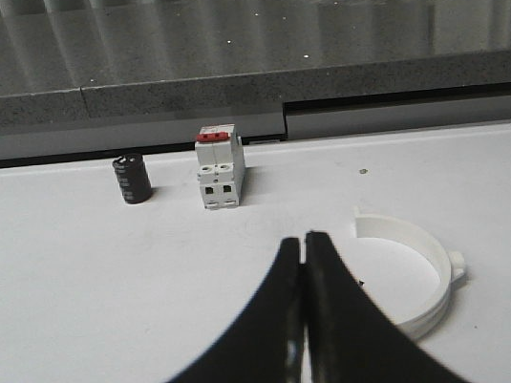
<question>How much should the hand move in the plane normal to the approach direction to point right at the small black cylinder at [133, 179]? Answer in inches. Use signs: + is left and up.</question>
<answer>(+6.9, -5.2)</answer>
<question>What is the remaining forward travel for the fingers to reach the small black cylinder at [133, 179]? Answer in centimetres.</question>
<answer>33.9</answer>
